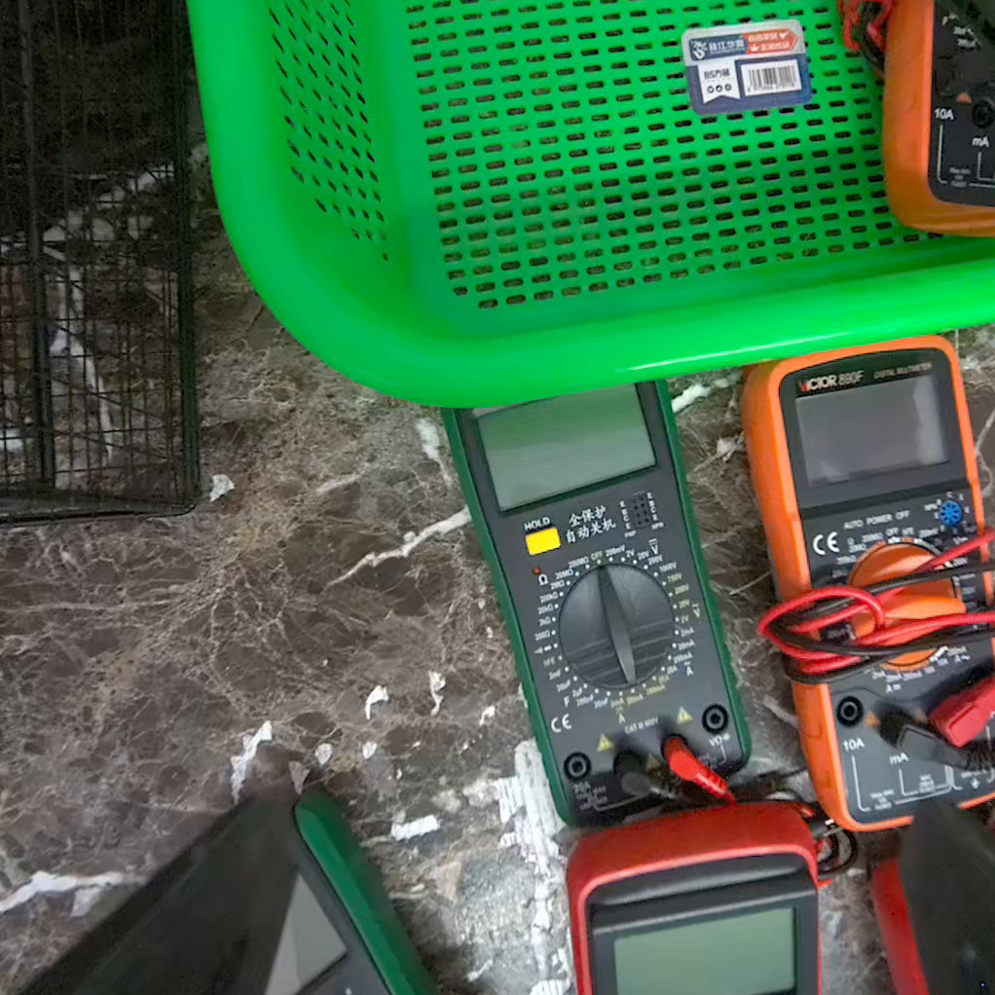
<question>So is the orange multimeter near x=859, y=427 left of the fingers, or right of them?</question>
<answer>right</answer>
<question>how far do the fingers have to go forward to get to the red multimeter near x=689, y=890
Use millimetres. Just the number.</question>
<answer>73</answer>
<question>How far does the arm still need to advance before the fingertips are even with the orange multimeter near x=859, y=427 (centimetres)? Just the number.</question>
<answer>16.2</answer>
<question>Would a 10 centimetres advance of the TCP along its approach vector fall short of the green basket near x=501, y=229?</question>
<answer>yes</answer>
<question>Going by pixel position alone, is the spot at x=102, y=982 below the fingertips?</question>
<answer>yes</answer>
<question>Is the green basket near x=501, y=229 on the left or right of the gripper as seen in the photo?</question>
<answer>left</answer>
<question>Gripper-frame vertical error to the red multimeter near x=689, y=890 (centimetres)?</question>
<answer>down 13.0</answer>
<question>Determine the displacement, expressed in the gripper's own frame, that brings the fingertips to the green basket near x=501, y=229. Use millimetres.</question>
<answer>left 38, then up 47, then forward 219</answer>
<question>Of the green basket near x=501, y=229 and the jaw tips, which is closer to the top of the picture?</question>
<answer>the green basket near x=501, y=229</answer>
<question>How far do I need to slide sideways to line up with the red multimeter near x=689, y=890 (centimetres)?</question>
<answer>right 3.2</answer>
